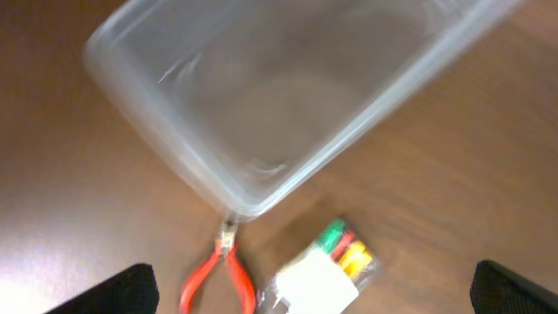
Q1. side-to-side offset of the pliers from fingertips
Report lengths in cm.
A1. Estimate: 9.1 cm left.

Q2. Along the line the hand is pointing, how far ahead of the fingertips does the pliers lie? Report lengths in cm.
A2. About 19.1 cm, forward only.

